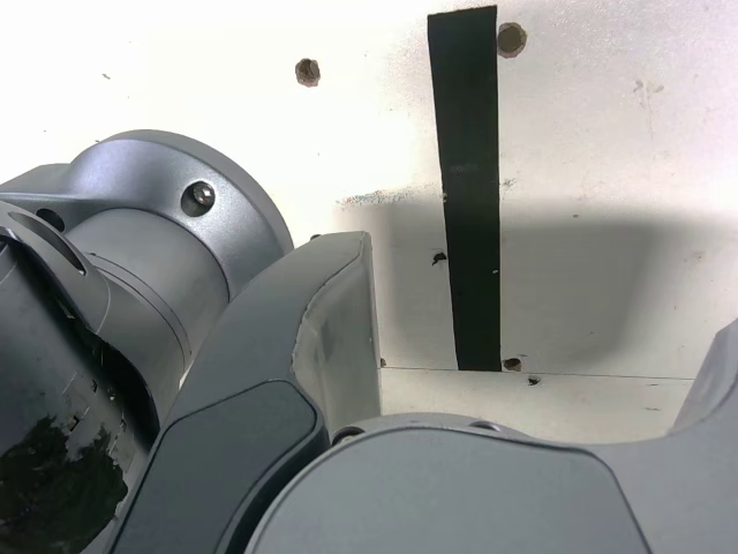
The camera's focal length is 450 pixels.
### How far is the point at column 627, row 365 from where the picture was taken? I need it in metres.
Maybe 0.194 m.

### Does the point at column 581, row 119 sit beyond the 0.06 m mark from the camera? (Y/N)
Y

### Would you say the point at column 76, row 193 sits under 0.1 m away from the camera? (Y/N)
N

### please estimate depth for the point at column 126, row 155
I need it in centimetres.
I'd estimate 16.6 cm.

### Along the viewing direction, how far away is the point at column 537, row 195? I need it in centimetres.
Looks like 15.8 cm.

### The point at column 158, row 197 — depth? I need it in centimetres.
The point at column 158, row 197 sits about 16.6 cm away.

